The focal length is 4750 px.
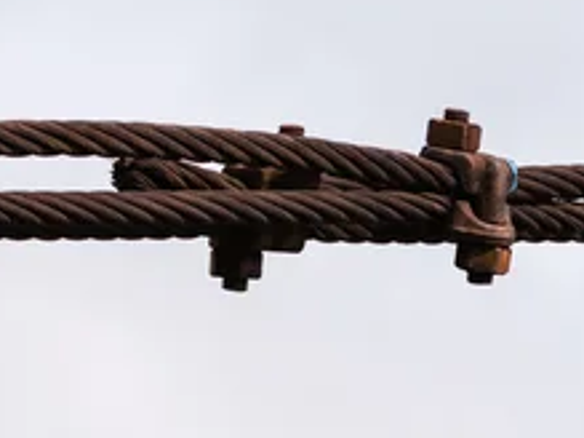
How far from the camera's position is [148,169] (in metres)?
15.6

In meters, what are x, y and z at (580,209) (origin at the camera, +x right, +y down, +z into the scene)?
(0.97, -0.03, 15.95)

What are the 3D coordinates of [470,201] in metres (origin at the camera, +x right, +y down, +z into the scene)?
(0.59, -0.06, 15.73)

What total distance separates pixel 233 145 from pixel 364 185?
54 centimetres

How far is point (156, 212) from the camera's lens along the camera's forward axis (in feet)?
50.5

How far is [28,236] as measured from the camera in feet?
50.3

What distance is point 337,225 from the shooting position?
1566 centimetres

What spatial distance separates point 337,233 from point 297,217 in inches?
7.2

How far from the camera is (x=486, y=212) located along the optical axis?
1571 cm

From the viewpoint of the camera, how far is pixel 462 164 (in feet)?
51.5

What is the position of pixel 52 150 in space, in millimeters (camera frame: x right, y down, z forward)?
(-769, -218, 15251)

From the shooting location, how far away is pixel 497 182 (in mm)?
15701

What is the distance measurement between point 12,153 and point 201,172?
2.50 ft

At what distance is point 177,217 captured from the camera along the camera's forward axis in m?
15.4

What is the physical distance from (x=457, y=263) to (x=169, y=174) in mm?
1012

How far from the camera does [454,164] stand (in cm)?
1573
